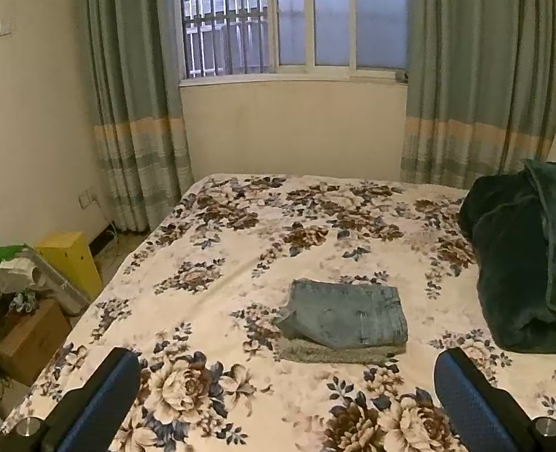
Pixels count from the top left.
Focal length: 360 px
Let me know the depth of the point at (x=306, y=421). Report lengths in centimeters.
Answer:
Approx. 71.8 cm.
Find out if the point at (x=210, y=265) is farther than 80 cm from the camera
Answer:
Yes.
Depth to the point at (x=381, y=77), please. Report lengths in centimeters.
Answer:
Approx. 178.7 cm.
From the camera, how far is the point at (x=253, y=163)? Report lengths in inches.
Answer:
Approx. 84.0 in.
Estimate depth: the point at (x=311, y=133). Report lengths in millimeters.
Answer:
Approx. 1971 mm.
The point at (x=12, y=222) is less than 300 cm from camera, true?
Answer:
Yes.
